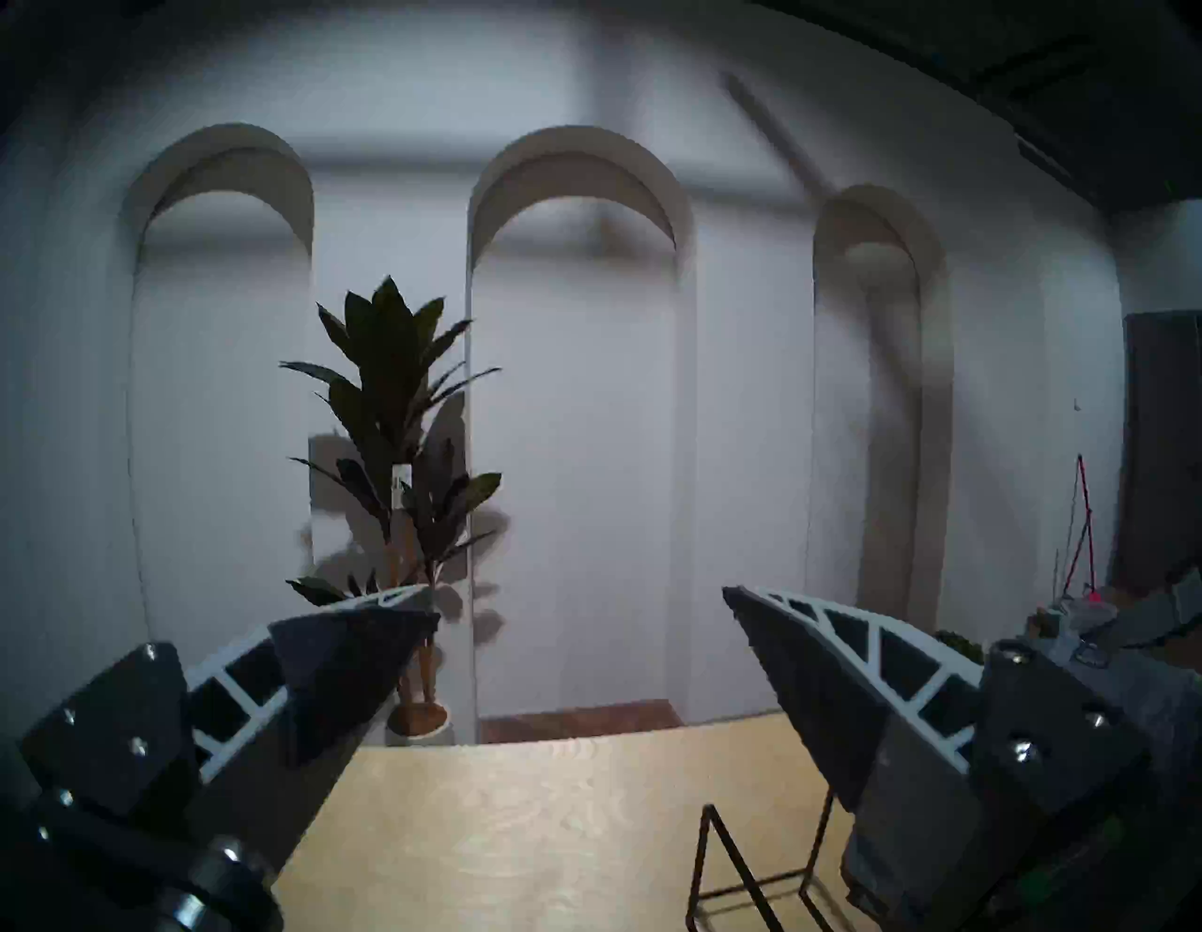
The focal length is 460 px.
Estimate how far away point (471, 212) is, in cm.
149.5
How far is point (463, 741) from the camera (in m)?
1.541
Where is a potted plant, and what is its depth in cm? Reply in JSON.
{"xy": [394, 347], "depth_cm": 113.1}
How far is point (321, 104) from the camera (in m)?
1.279
